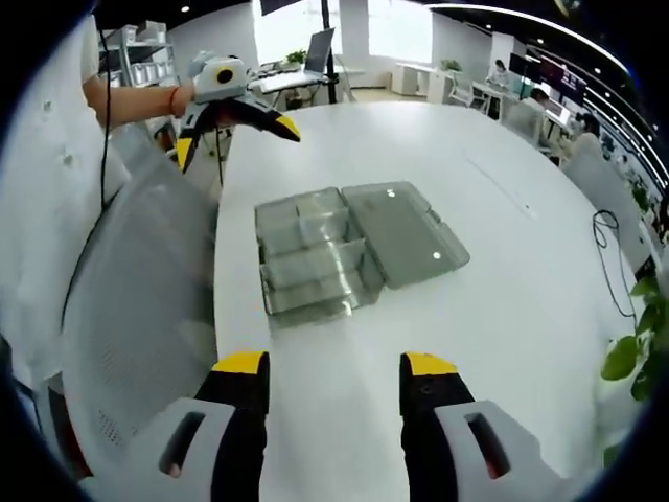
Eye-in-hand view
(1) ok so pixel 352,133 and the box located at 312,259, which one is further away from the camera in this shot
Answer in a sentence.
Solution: As for pixel 352,133 and the box located at 312,259, the farther away is pixel 352,133.
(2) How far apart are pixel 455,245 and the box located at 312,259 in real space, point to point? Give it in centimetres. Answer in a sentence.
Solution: The segment joining pixel 455,245 and the box located at 312,259 has a length of 17.5 cm.
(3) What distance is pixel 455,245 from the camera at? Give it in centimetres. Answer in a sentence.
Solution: The distance from the camera to pixel 455,245 is 24.7 cm.
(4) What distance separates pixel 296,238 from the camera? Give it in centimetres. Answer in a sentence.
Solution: The z-distance from the camera to pixel 296,238 is 27.5 cm.
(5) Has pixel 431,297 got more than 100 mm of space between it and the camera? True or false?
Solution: True.
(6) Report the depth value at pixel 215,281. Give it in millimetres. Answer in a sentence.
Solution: The distance between the lens and pixel 215,281 is 261 mm.
